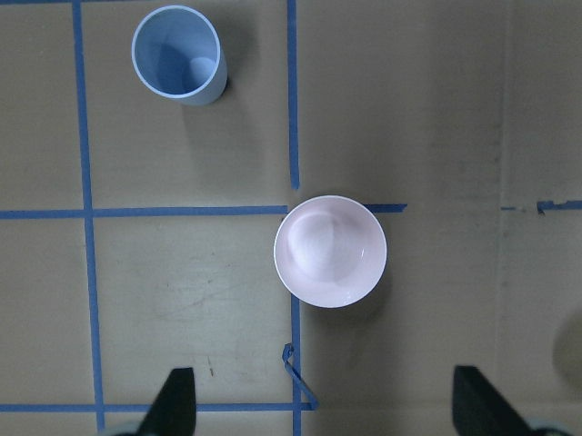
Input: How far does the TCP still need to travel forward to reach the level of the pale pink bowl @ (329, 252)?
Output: 32.4 cm
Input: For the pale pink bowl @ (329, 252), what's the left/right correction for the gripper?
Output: Right: 2.9 cm
